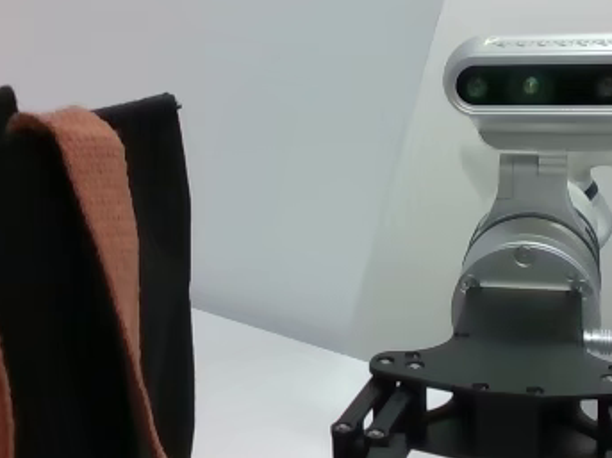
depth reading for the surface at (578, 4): 1656 millimetres.
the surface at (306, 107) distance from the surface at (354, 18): 78 millimetres.
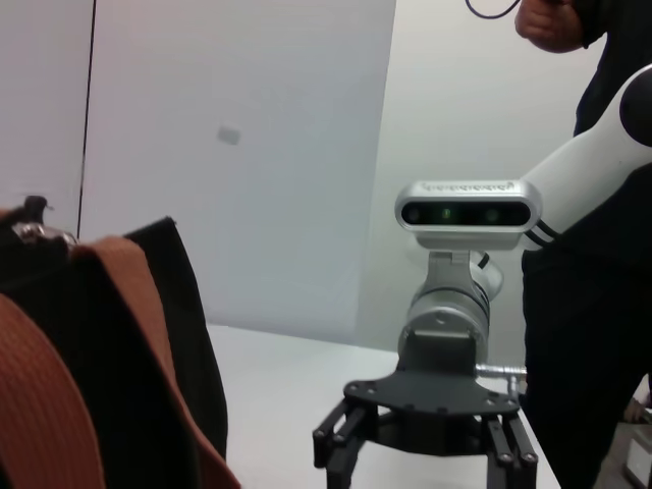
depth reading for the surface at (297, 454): 508 millimetres.
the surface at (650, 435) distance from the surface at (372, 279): 757 millimetres.
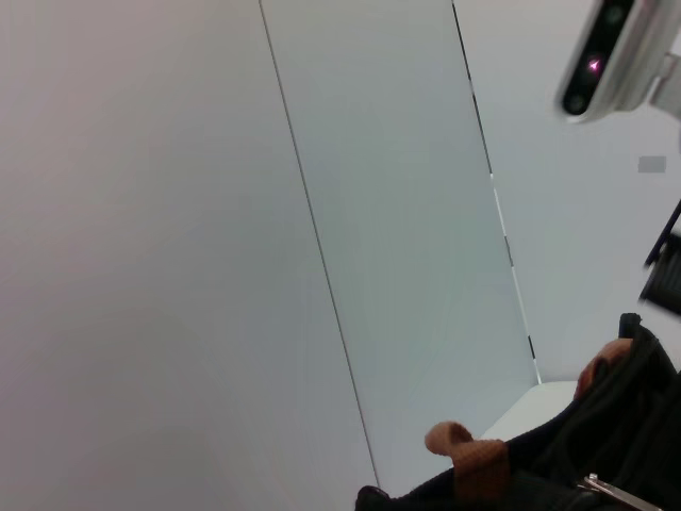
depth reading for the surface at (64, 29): 393 millimetres.
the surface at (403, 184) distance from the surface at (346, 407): 262 millimetres.
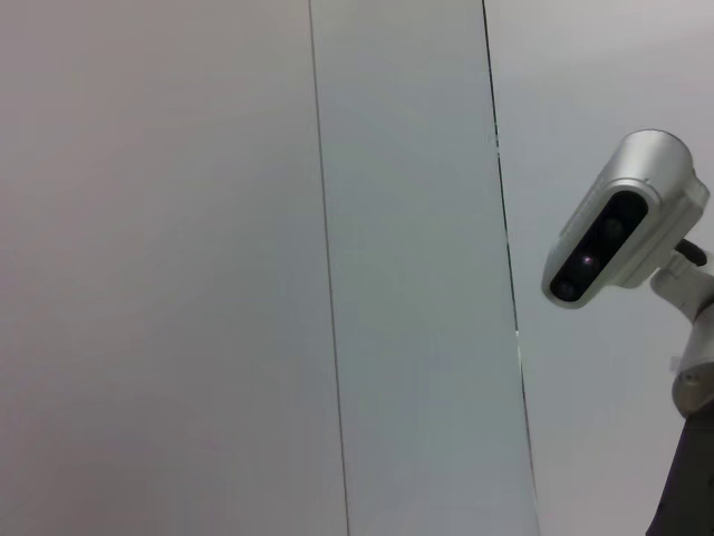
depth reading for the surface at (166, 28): 459 millimetres.
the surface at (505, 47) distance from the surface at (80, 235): 718 millimetres.
